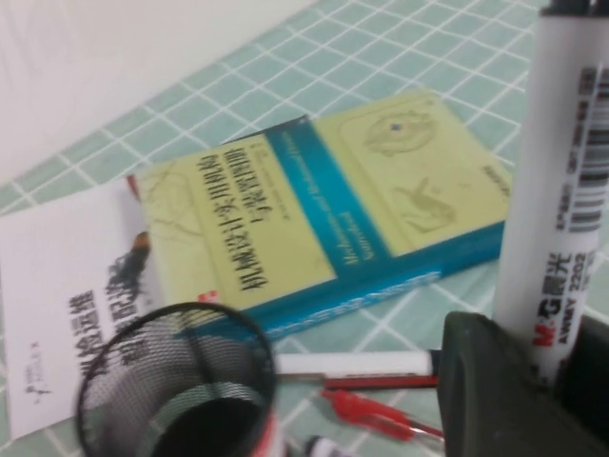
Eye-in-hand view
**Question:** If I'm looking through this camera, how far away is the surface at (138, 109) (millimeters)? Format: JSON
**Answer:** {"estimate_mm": 565}

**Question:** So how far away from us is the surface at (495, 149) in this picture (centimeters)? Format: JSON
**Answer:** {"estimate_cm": 47.6}

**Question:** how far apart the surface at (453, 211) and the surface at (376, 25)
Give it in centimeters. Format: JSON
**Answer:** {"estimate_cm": 30.9}

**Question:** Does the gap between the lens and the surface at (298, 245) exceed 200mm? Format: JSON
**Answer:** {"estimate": true}

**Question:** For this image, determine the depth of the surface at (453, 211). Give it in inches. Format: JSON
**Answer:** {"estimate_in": 16.2}

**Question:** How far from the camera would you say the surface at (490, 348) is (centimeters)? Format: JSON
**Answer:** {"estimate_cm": 9.4}

